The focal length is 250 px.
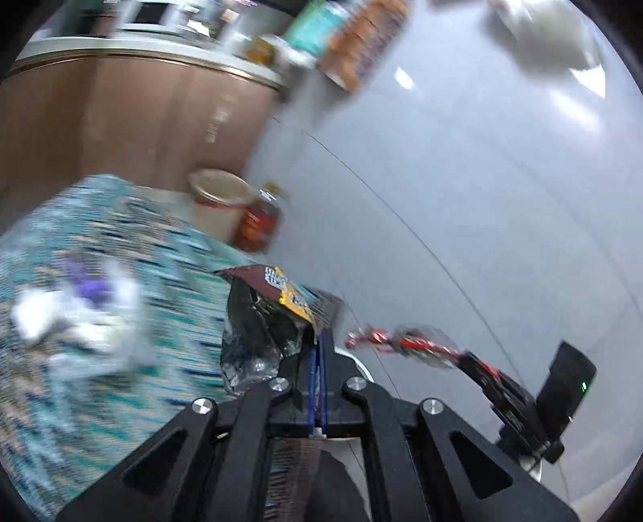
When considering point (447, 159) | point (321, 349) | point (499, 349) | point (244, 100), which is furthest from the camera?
point (244, 100)

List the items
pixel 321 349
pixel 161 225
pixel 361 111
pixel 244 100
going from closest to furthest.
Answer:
1. pixel 321 349
2. pixel 161 225
3. pixel 361 111
4. pixel 244 100

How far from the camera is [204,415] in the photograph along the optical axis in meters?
0.060

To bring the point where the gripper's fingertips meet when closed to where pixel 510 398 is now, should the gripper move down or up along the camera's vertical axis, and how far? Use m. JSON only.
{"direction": "down", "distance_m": 0.080}

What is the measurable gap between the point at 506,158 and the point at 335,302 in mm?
477

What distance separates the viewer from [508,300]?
0.383 meters

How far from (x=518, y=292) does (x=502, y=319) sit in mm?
64

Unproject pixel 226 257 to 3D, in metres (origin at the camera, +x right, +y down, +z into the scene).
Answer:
(-0.148, -0.020, 0.376)

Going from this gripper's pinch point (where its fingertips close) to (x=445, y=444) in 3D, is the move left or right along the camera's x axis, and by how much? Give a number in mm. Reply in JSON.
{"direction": "right", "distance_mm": 34}

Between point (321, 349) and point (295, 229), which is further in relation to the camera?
point (295, 229)

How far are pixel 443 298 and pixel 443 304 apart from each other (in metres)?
0.012

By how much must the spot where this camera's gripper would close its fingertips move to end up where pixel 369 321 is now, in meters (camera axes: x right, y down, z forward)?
(0.145, 0.110, 0.548)

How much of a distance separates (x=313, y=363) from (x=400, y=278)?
54.9 cm

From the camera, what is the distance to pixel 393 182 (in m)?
0.624

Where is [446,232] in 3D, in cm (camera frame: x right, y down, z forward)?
(29.0, -8.5, 50.4)

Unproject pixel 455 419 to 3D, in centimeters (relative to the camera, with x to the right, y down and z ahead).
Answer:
(4.1, 4.5, 5.6)

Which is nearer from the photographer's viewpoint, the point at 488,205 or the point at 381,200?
the point at 488,205

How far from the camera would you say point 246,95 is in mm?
860

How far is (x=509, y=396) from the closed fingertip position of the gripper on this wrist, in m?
0.190

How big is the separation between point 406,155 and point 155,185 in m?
1.120

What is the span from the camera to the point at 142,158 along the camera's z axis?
0.839 metres

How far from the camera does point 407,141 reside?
58.3 centimetres

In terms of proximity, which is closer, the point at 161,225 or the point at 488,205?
the point at 161,225

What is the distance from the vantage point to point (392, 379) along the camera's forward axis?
0.605 metres

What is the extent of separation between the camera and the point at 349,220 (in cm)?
76.2

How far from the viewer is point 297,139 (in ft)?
3.194

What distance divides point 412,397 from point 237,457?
637 mm
